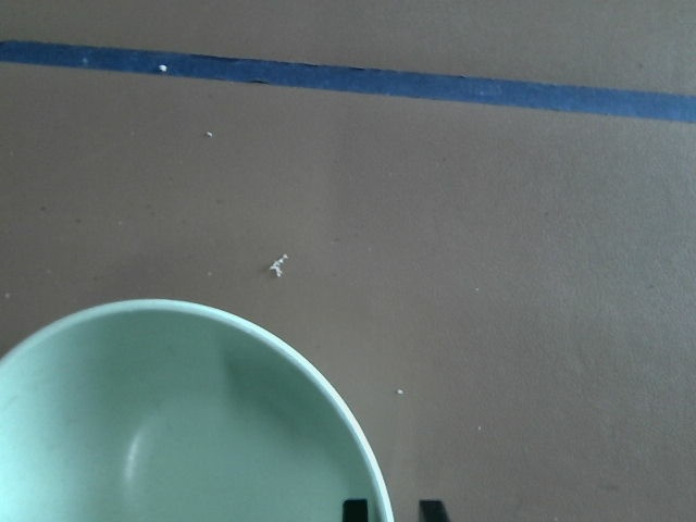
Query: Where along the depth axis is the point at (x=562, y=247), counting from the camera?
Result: 18.2 cm
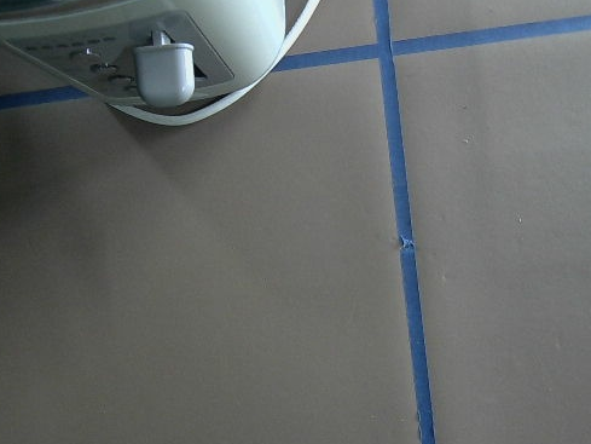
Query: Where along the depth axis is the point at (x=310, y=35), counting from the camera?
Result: 39.6 cm
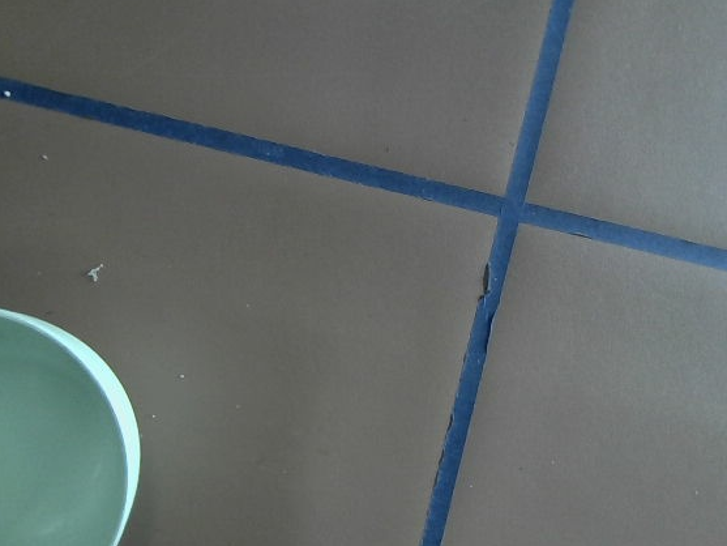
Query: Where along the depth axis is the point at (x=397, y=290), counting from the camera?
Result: 29.6 cm
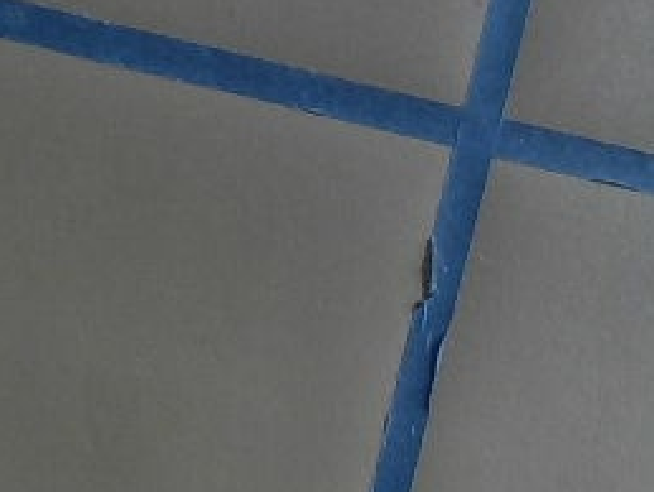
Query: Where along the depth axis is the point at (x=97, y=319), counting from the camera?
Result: 29.0 cm
